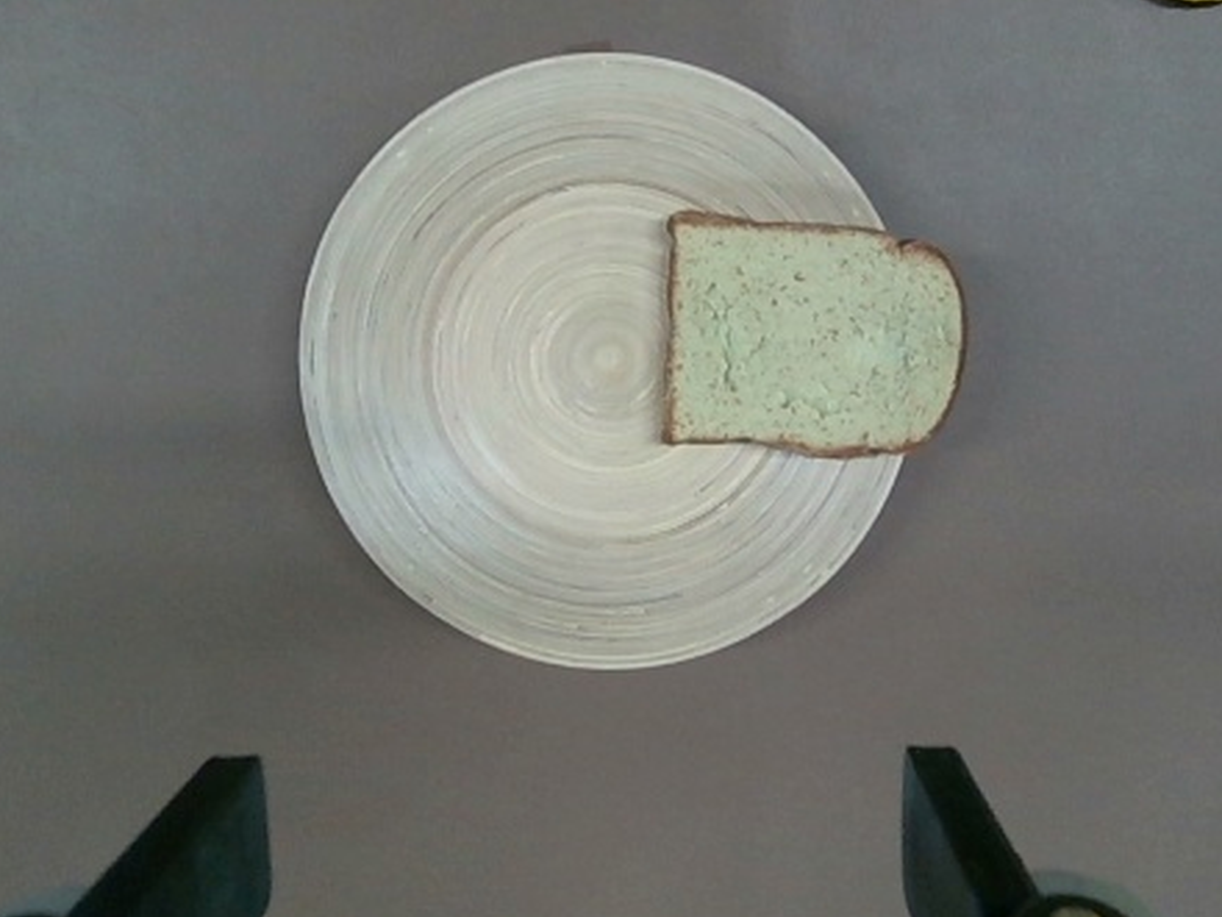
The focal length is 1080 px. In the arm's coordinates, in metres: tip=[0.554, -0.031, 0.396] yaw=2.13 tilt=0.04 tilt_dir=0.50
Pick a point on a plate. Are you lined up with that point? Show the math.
Plate: pixel (487, 304)
Where the gripper would land: (641, 387)
Error right in the picture ≈ -0.077 m
Error up in the picture ≈ 0.045 m
Picture right, in the arm's axes = (cos(yaw), sin(yaw)) = (cos(2.13), sin(2.13)) = (-0.531, 0.848)
Picture up, in the arm's axes = (-sin(yaw), cos(yaw)) = (-0.848, -0.531)
Move = error right · picture right + error up · picture up = -0.077 · (-0.531, 0.848) + 0.045 · (-0.848, -0.531) = (0.003, -0.089) m
New position = tip + move = (0.554, -0.031) + (0.003, -0.089) = (0.557, -0.120) m
Length of the move = √(0.003² + (-0.089)²) = 0.089 m
Lined up (within 0.02 m)? 0.089 ≥ 0.02, so no
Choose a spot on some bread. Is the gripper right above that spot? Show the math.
Bread: pixel (812, 332)
Where the gripper would land: (641, 387)
Error right in the picture ≈ 0.083 m
Error up in the picture ≈ 0.031 m
Picture right, in the arm's axes = (cos(yaw), sin(yaw)) = (cos(2.13), sin(2.13)) = (-0.531, 0.848)
Picture up, in the arm's axes = (-sin(yaw), cos(yaw)) = (-0.848, -0.531)
Move = error right · picture right + error up · picture up = 0.083 · (-0.531, 0.848) + 0.031 · (-0.848, -0.531) = (-0.070, 0.054) m
New position = tip + move = (0.554, -0.031) + (-0.070, 0.054) = (0.484, 0.023) m
Length of the move = √((-0.070)² + 0.054²) = 0.088 m
Lined up (within 0.02 m)? 0.088 ≥ 0.02, so no
